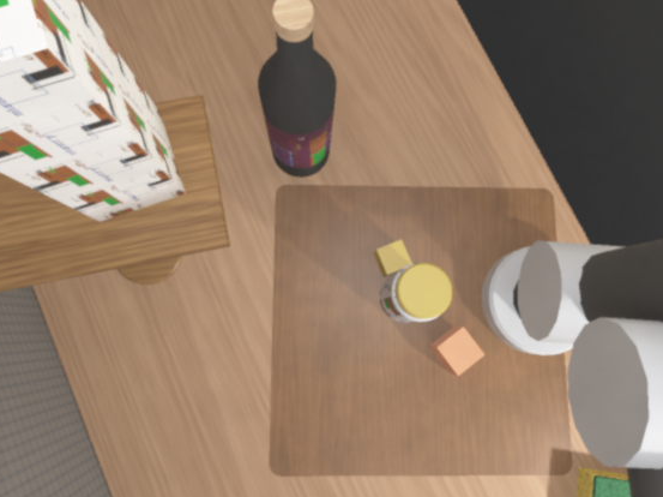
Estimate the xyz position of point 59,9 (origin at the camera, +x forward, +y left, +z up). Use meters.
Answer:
(0.215, 0.116, 0.102)

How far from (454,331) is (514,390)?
0.11 metres

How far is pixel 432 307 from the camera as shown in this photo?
52.0 centimetres

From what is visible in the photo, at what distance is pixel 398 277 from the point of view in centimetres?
53.4

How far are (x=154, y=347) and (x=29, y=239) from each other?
0.28m

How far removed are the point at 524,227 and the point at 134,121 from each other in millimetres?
526

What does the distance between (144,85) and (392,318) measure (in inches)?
17.62

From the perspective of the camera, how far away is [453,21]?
70.8 cm

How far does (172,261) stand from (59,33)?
45.2 cm

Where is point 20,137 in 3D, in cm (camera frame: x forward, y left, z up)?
(23.5, 14.4, 5.1)

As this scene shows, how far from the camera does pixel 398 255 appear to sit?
2.038ft

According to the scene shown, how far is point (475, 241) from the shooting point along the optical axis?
0.66 meters

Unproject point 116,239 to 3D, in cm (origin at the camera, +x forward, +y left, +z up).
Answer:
(38.2, 16.1, 0.7)

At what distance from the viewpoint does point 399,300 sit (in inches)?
20.53

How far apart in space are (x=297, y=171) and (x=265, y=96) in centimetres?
17.1

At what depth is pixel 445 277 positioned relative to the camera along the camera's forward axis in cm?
52.5

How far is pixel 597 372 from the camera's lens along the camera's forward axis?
370mm

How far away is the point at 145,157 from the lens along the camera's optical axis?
302 mm
